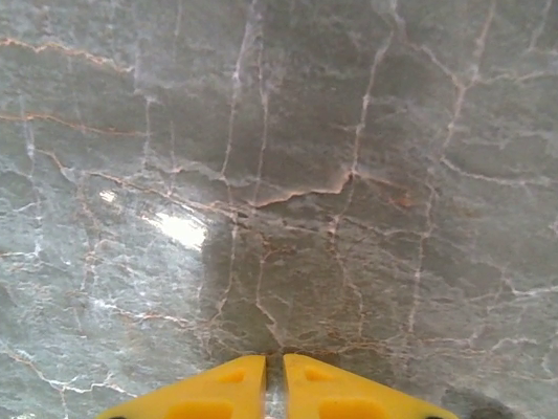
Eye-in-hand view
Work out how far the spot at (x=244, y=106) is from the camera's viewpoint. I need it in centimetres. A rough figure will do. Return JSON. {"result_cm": 7}
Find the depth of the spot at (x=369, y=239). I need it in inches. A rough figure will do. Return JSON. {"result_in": 3}
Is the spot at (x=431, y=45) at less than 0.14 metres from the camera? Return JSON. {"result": true}
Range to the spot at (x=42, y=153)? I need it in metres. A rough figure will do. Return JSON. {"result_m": 0.08}
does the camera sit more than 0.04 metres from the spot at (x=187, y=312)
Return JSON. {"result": true}
